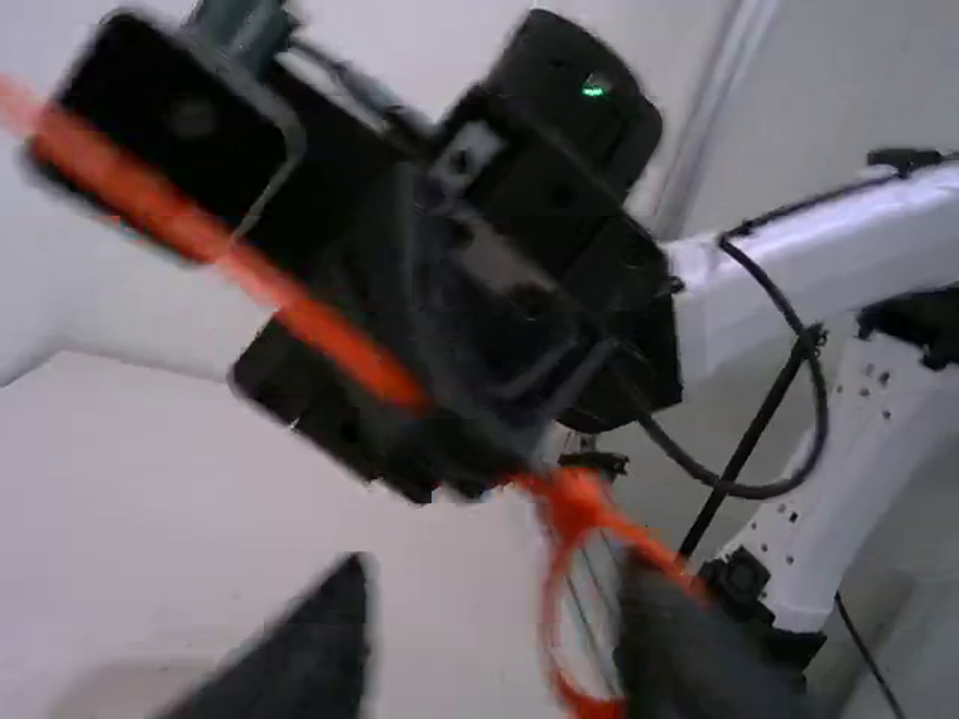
Please tell me the depth of the green light at <595, 90> as seen from the camera. Give it in cm.
Answer: about 21.0 cm
From the wrist cam's point of view, where is the green light at <595, 90> relative to the gripper's aim, horizontally and vertically in cm?
Answer: right: 3.7 cm / up: 6.9 cm
